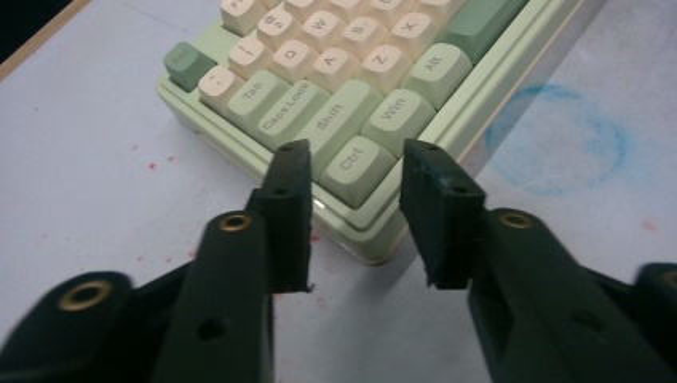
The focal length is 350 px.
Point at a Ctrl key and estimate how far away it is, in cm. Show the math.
Pixel: (356, 160)
Edges: (337, 193), (378, 144)
Size in the image = sqrt((378 - 337)^2 + (193 - 144)^2) = 64 px
Physical size ≈ 2.1 cm
Depth = focal length * physical size / size in the image = 350 * 2.1 / 64 = 11.5 cm
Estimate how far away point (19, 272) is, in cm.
18.2
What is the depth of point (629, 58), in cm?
13.2
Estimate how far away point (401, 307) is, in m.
0.118
